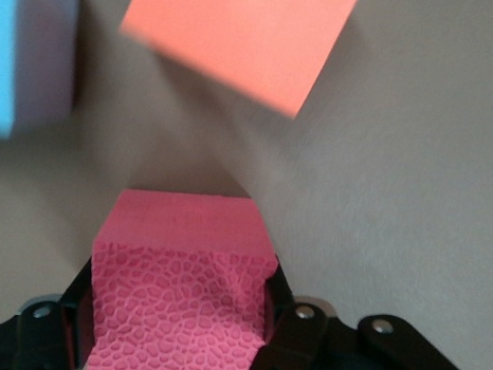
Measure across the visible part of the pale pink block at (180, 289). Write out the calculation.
Actual size ≈ 5.3 cm
Opposite edges: (95, 285), (263, 293)
Apparent size = √((263 − 95)² + (293 − 285)²) = 168 px
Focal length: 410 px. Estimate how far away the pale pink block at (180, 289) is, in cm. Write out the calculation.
Distance from the camera = focal length × actual size / apparent size = 410 × 5.3 / 168 = 12.9 cm
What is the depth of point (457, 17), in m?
0.180
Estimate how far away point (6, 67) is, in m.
0.122
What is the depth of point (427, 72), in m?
0.184
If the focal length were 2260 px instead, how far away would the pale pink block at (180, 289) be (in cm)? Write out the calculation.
Distance from the camera = focal length × actual size / apparent size = 2260 × 5.3 / 168 = 71.3 cm
